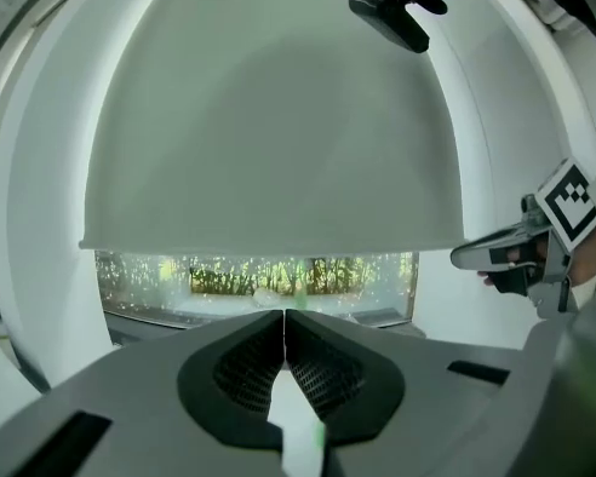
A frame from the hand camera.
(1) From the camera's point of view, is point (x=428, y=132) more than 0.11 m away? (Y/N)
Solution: Y
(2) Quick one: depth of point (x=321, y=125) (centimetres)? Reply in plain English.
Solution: Point (x=321, y=125) has a depth from the camera of 26 cm.
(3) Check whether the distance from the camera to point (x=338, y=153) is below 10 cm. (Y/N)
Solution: N
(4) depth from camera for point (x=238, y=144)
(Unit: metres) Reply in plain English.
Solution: The camera sees point (x=238, y=144) at a depth of 0.26 m.
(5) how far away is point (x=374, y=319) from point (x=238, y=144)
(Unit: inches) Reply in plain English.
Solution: The distance separating point (x=238, y=144) and point (x=374, y=319) is roughly 22 in.
